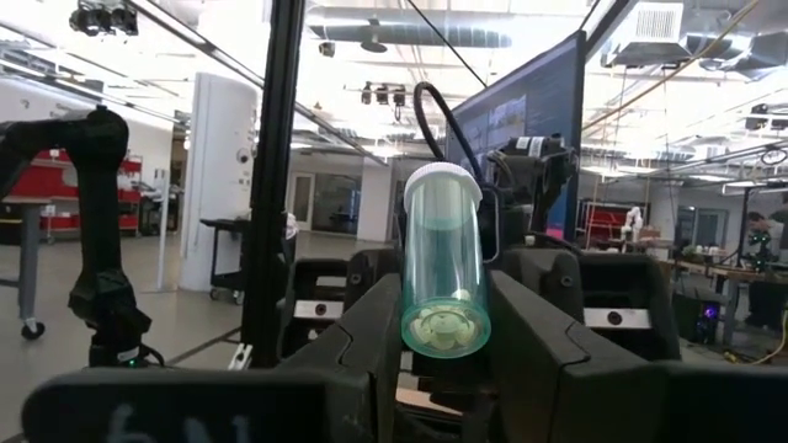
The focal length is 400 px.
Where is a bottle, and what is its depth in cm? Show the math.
Pixel: (445, 284)
Opposite edges: (405, 260), (482, 260)
Span in pixels = 482 - 405 = 77 px
Actual span: about 2.0 cm
Depth = focal length * actual span / span in pixels = 400 * 2.0 / 77 = 10.4 cm
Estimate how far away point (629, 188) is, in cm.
467.3
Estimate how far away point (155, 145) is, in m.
5.105
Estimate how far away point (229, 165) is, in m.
3.832
